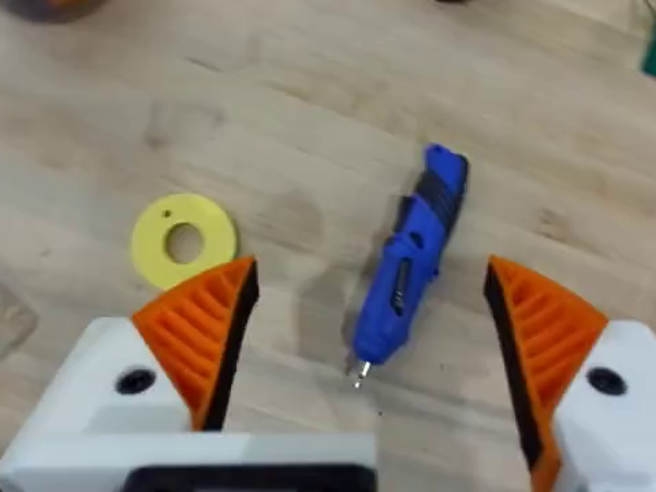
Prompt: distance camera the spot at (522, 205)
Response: 479 millimeters

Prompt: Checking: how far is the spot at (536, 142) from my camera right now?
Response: 482 millimeters

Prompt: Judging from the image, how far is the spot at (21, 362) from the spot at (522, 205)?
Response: 484 millimeters

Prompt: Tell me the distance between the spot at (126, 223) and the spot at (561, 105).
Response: 433 millimeters

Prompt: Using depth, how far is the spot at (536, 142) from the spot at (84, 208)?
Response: 433 millimeters

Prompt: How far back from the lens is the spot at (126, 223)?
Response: 466 millimeters

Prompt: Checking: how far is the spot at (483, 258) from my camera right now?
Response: 476 millimeters

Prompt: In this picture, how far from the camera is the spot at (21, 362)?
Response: 459 millimeters

